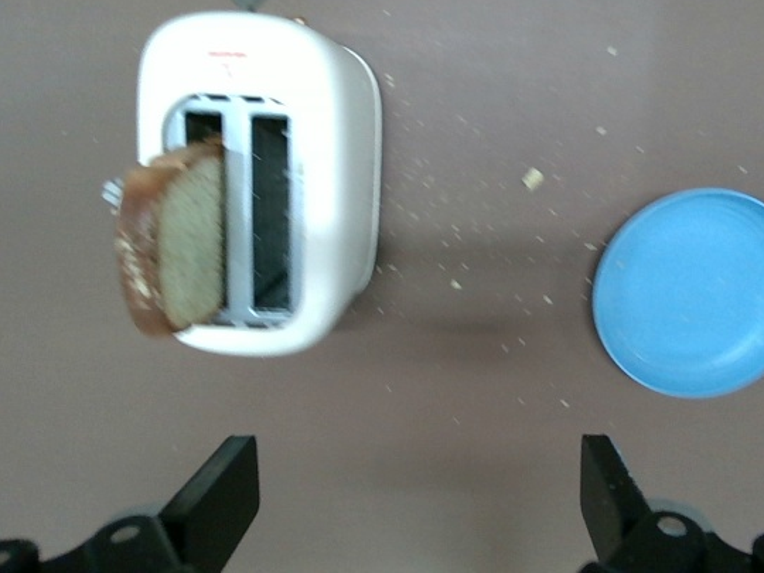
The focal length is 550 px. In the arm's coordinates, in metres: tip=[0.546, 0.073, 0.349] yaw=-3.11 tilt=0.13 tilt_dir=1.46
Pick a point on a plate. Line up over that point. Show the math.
Plate: pixel (701, 286)
Going straight down, the gripper lands at: (451, 223)
Offset right in the image ≈ 0.235 m
Offset up in the image ≈ -0.064 m
Image right, in the arm's axes = (cos(yaw), sin(yaw)) = (cos(-3.11), sin(-3.11)) = (-1.000, -0.032)
Image up, in the arm's axes = (-sin(yaw), cos(yaw)) = (0.032, -1.000)
Move = offset right · image right + offset up · image up = 0.235 · (-1.000, -0.032) + (-0.064) · (0.032, -1.000) = (-0.237, 0.056) m
New position = tip + move = (0.546, 0.073) + (-0.237, 0.056) = (0.309, 0.129) m
Distance to move = √((-0.237)² + 0.056²) = 0.244 m
Already lined up (within 0.02 m)? 0.244 ≥ 0.02, so no
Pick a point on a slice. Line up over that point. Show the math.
Slice: pixel (170, 239)
Going straight down, the gripper lands at: (451, 223)
Offset right in the image ≈ -0.145 m
Offset up in the image ≈ 0.037 m, ignoring height (the point only appears below the landing spot because of the viewpoint)
Image right, in the arm's axes = (cos(yaw), sin(yaw)) = (cos(-3.11), sin(-3.11)) = (-1.000, -0.032)
Image up, in the arm's axes = (-sin(yaw), cos(yaw)) = (0.032, -1.000)
Move = offset right · image right + offset up · image up = -0.145 · (-1.000, -0.032) + 0.037 · (0.032, -1.000) = (0.146, -0.032) m
New position = tip + move = (0.546, 0.073) + (0.146, -0.032) = (0.692, 0.041) m
Distance to move = √(0.146² + (-0.032)²) = 0.149 m
Already lined up (within 0.02 m)? 0.149 ≥ 0.02, so no
